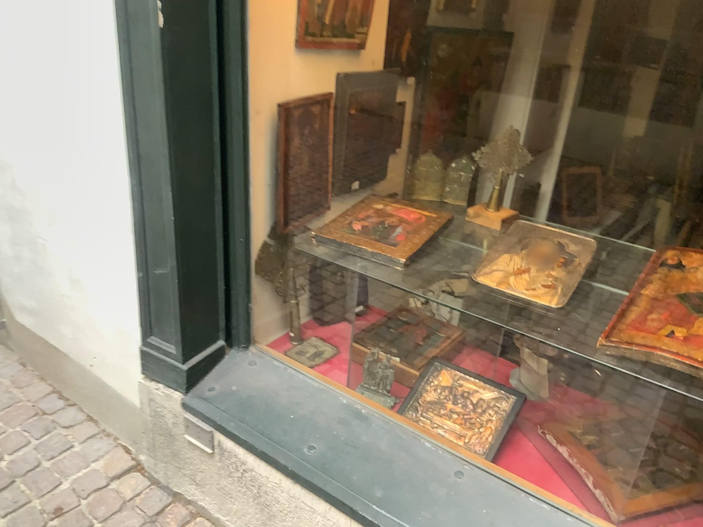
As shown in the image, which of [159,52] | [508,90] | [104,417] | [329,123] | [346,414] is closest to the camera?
[508,90]

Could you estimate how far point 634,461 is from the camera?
1174mm

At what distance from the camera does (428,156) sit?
123cm

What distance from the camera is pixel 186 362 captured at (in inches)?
63.7

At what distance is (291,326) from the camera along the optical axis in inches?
74.7

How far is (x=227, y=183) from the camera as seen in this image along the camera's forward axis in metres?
1.53

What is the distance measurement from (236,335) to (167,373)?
22 cm

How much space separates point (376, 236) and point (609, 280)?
2.02 feet

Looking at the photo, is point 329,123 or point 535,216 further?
point 329,123

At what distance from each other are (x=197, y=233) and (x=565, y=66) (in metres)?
0.94

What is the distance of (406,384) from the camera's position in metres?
1.63

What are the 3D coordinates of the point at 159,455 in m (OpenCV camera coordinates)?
(-0.59, 0.61, 1.85)

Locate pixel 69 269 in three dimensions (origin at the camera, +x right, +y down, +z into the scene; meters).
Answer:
(-0.92, 0.02, 1.95)

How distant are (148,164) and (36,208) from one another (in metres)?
0.74

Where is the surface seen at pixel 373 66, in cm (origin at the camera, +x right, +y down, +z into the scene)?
(8, -59, 175)

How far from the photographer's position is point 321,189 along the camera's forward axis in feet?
5.84

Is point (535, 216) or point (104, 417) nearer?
point (535, 216)

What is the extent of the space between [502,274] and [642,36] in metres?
0.63

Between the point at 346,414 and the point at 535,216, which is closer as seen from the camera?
the point at 535,216

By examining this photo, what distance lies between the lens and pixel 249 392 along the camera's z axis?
5.29 ft

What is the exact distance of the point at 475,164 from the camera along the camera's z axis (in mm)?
1170

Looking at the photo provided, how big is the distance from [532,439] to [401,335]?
53cm

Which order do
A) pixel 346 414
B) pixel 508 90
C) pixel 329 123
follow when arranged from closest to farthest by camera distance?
pixel 508 90 → pixel 346 414 → pixel 329 123
